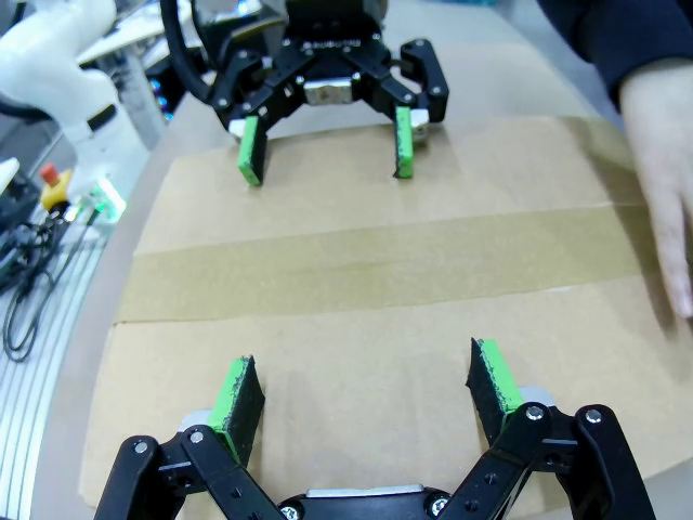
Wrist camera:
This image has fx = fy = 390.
the surface at (597, 427) or the surface at (478, 55) farther away ... the surface at (478, 55)
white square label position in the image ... not visible
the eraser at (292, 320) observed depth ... can't see any eraser
box pixel ... (368, 294)
